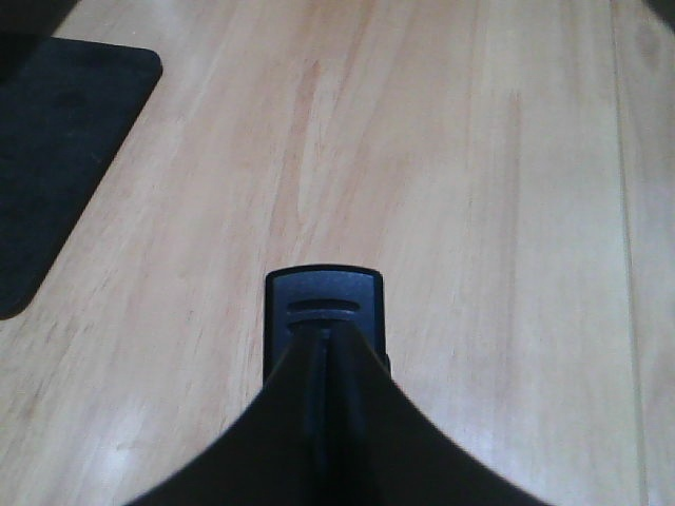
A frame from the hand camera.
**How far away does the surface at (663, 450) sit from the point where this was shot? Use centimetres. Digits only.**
19

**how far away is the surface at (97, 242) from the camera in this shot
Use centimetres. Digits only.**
28

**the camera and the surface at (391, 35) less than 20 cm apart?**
No

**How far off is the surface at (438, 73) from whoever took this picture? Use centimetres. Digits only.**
32

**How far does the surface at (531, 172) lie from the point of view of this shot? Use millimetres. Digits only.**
268

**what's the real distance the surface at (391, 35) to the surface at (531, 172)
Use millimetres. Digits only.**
144

